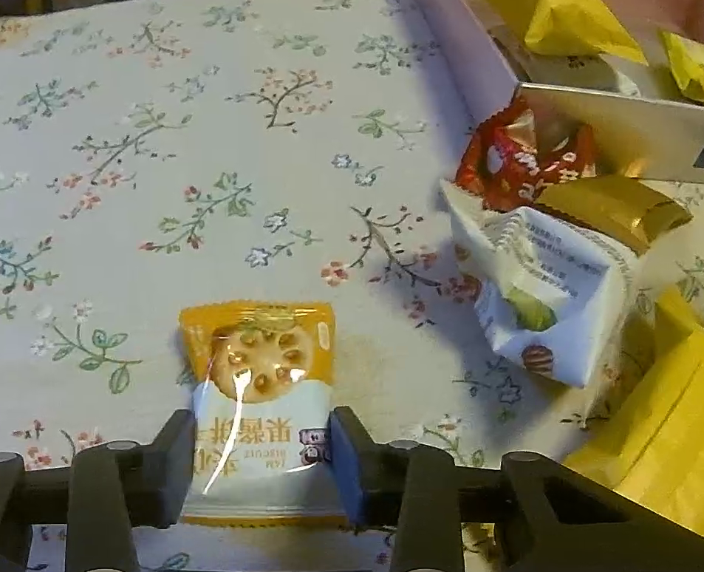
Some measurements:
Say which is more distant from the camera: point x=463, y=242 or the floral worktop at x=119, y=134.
floral worktop at x=119, y=134
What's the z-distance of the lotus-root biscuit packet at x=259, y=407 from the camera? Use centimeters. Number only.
14.4
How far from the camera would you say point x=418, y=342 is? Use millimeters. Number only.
187
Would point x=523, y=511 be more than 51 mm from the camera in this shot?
Yes.
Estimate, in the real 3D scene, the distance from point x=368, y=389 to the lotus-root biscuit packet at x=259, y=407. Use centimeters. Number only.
4.3
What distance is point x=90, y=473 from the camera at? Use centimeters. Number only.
8.3
